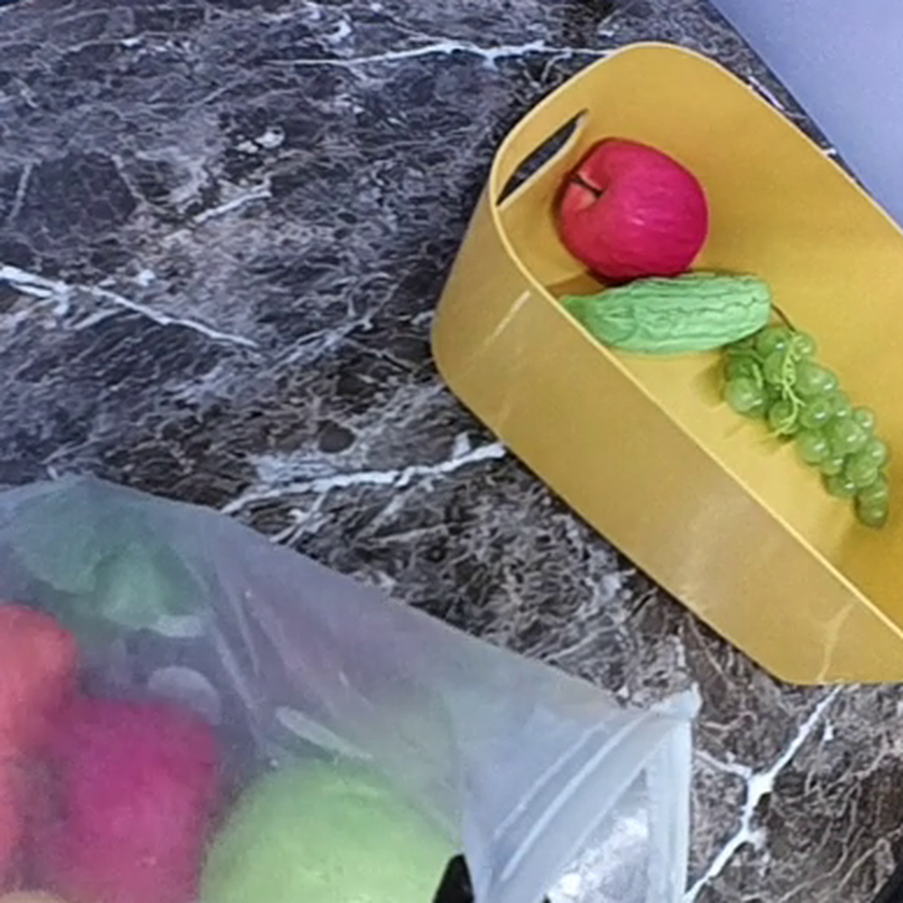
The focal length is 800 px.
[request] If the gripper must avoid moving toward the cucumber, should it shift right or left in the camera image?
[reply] left
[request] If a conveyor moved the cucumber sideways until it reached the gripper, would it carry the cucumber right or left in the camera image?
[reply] left
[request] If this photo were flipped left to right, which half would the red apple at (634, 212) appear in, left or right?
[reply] left
